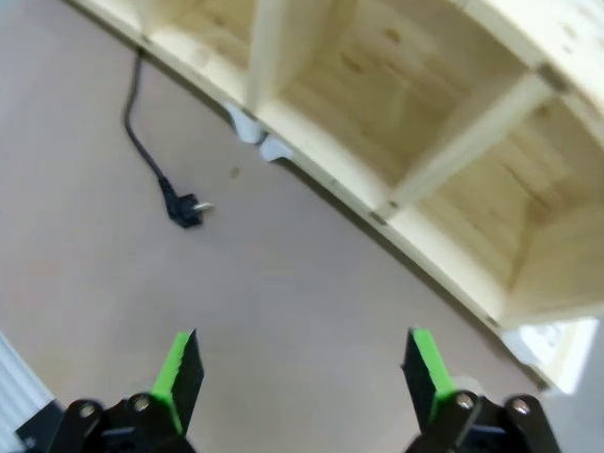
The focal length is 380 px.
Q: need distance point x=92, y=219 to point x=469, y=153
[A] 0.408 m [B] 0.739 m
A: A
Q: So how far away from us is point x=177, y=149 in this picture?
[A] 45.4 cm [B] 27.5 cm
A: A
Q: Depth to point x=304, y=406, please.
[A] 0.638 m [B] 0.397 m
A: B
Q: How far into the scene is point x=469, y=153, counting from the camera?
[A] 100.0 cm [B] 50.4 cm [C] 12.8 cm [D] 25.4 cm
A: D
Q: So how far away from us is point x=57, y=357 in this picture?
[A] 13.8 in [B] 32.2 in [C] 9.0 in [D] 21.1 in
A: A
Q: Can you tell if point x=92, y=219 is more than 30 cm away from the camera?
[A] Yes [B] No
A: A
